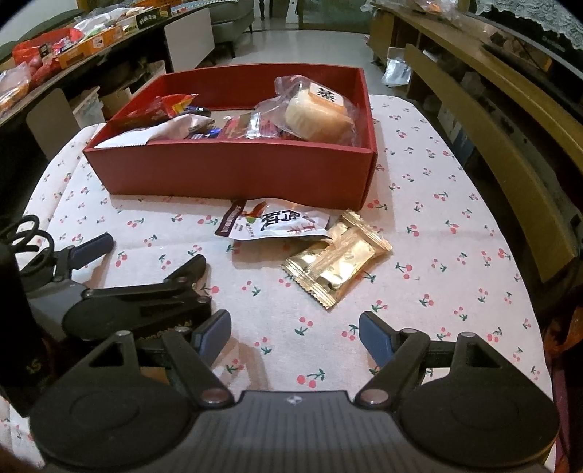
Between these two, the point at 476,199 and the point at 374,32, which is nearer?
the point at 476,199

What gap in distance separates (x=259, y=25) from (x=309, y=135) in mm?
2866

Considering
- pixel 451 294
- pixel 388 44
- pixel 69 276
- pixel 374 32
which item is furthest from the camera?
pixel 374 32

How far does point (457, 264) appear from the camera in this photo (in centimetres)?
20.7

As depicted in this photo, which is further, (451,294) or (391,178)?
(391,178)

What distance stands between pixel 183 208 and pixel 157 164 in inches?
1.98

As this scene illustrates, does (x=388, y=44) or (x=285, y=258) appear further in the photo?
(x=388, y=44)

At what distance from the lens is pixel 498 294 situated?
19.0 cm

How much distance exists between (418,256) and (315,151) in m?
0.12

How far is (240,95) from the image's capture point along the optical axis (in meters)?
0.32

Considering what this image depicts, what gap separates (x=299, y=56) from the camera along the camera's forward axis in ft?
4.21

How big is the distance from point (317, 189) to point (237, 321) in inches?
4.78

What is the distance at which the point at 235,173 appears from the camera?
0.21 meters

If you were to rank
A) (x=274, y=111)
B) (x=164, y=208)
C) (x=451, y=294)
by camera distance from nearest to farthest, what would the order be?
(x=451, y=294) → (x=274, y=111) → (x=164, y=208)

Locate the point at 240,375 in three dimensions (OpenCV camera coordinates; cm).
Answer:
(-3.5, 8.3, 16.6)

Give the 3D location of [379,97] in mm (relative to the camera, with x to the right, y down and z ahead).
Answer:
(135, -241, 358)

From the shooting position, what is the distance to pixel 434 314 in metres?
0.18

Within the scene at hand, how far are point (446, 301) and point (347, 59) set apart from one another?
159.1 centimetres

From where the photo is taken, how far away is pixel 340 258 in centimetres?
20.0

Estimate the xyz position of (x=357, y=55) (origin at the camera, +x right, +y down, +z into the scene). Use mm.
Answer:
(407, -1236, 1333)

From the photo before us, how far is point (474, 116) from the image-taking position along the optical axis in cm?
32.2

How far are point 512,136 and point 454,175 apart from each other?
15.8 cm

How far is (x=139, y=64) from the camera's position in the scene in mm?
662
